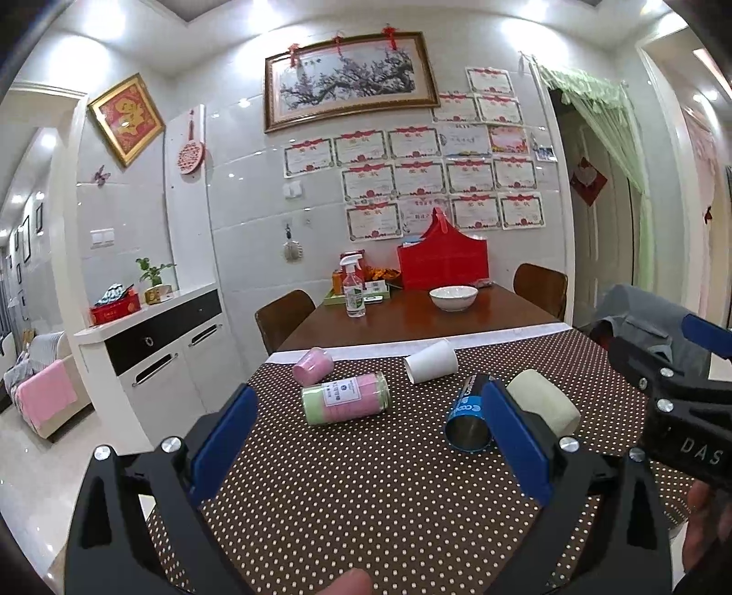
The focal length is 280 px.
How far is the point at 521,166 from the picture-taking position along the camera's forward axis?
4.083ft

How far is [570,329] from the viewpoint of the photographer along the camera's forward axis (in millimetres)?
603

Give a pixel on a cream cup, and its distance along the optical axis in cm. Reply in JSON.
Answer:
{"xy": [547, 405], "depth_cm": 28.9}

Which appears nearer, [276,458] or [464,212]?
[276,458]

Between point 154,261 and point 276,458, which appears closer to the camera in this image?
point 276,458

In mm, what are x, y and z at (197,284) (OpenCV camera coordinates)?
(-1075, -137, 1544)

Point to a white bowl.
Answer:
[453,298]

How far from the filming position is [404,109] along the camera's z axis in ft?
4.00

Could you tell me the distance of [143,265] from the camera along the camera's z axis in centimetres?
109.1

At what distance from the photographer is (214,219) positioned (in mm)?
1454

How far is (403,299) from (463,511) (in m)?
0.95

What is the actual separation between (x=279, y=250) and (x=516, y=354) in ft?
4.27

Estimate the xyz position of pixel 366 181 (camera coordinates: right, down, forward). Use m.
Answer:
(-0.010, -0.644, 1.348)

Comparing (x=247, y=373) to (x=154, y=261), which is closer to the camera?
(x=154, y=261)

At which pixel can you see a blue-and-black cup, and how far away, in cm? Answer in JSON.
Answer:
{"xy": [469, 419], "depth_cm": 31.5}

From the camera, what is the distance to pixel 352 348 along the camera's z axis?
0.72m

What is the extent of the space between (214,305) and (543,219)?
6.456 ft

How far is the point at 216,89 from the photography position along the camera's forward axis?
120.5 centimetres

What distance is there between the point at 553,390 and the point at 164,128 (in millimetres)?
2293

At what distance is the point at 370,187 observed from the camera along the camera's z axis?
53.41 inches

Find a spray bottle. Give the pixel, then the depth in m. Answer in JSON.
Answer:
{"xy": [353, 293], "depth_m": 0.982}

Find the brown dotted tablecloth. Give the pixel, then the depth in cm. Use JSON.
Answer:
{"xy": [366, 481], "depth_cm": 30.7}

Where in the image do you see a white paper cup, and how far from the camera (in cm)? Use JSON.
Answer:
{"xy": [430, 362], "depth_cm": 50.1}
